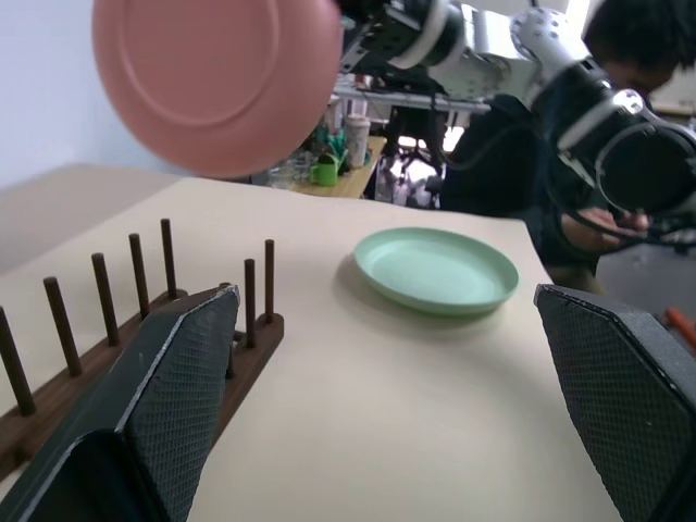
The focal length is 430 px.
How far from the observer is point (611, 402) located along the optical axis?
0.241ft

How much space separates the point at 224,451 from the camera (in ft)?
0.925

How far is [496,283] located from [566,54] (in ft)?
0.814

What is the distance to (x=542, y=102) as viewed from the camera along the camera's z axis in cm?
35.0

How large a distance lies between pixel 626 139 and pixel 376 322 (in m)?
0.254

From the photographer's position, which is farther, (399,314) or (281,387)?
(399,314)

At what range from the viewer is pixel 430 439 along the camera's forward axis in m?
0.300

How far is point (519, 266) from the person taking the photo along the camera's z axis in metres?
0.543

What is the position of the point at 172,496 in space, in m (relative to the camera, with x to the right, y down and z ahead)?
(-0.027, 0.036, 0.065)

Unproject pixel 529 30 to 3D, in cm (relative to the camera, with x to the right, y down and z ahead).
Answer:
(14.7, -18.9, 34.5)

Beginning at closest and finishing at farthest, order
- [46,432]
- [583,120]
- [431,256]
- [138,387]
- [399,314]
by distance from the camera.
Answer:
1. [138,387]
2. [46,432]
3. [583,120]
4. [399,314]
5. [431,256]

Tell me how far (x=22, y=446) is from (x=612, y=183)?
430 mm

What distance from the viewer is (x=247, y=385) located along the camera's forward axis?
0.328 m

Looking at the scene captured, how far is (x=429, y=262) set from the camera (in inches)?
21.36

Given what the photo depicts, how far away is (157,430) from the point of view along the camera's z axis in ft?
0.206

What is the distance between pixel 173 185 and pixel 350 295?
1.522ft

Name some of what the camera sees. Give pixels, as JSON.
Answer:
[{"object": "person", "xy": [609, 64]}]

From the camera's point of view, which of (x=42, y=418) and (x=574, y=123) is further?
(x=574, y=123)
